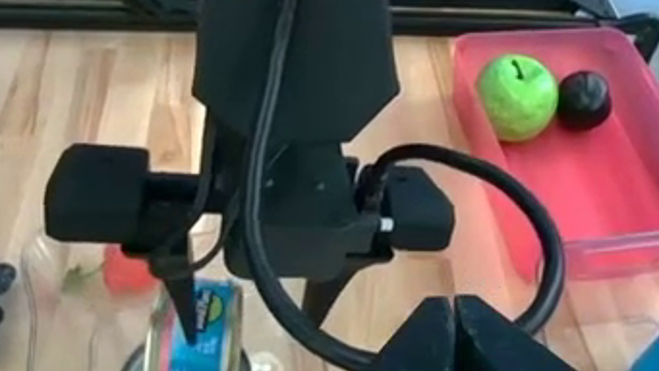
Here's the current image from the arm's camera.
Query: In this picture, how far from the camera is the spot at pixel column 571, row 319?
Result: 48.4cm.
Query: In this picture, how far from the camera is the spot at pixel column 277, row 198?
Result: 23.9cm.
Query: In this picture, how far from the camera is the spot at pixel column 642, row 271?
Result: 49.9cm.
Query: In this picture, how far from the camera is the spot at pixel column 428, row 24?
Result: 71.1cm.
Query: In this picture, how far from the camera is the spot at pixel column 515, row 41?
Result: 61.3cm.
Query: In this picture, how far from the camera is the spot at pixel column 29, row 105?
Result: 62.6cm.
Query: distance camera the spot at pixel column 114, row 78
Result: 65.5cm.
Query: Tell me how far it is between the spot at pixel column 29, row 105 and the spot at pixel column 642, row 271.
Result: 57.4cm.
